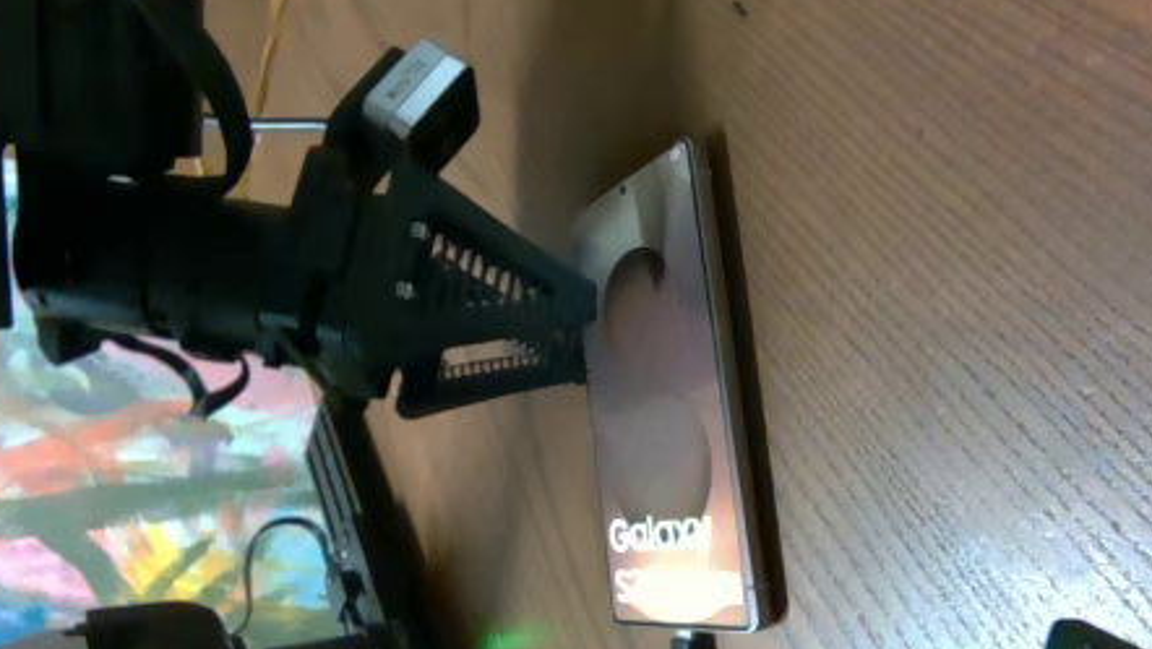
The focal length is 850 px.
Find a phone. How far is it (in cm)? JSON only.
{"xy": [676, 483], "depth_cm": 28.6}
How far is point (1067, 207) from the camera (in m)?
0.19
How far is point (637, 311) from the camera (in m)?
0.30
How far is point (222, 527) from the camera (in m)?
1.21
